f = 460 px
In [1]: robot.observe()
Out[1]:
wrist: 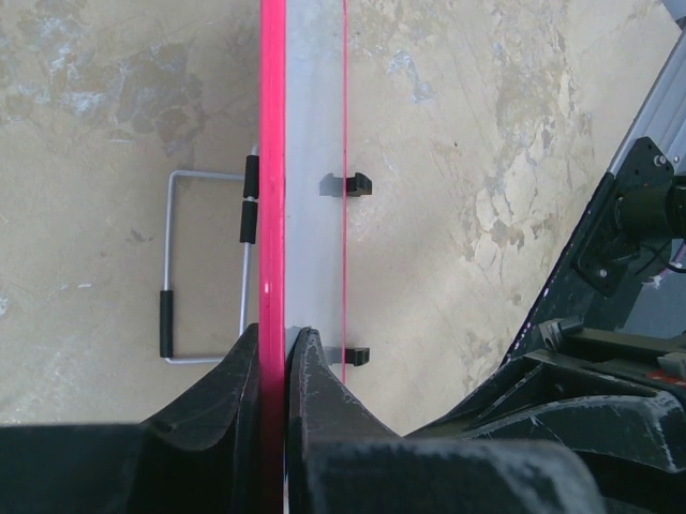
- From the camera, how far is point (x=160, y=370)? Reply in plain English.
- In camera coordinates, point (x=160, y=370) has a depth of 353 millimeters.
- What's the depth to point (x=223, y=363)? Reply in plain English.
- The estimated depth of point (x=223, y=363) from the camera is 107 millimeters.
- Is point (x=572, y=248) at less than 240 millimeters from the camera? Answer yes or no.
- no
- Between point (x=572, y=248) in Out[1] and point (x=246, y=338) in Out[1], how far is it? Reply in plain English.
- Point (x=246, y=338) in Out[1] and point (x=572, y=248) in Out[1] sit about 512 millimeters from each other.
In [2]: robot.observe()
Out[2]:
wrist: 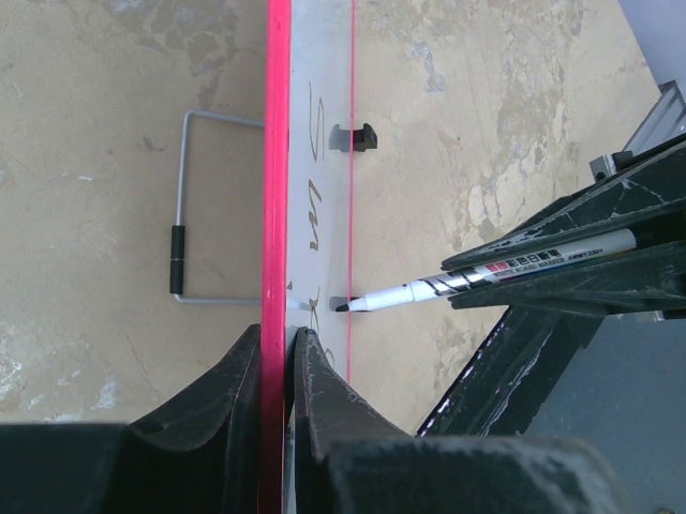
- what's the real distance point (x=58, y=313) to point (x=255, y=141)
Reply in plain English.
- Point (x=255, y=141) lies at a distance from point (x=58, y=313) of about 204 millimeters.
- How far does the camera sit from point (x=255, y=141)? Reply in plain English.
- Looking through the camera, point (x=255, y=141) is about 389 millimeters away.
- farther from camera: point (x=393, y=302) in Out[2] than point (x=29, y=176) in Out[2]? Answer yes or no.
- no
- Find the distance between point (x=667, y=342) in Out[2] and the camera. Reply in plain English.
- The camera is separated from point (x=667, y=342) in Out[2] by 690 millimeters.
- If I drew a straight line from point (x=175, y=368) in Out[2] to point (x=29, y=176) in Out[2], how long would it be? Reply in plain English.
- The 3D distance between point (x=175, y=368) in Out[2] and point (x=29, y=176) in Out[2] comes to 176 millimeters.
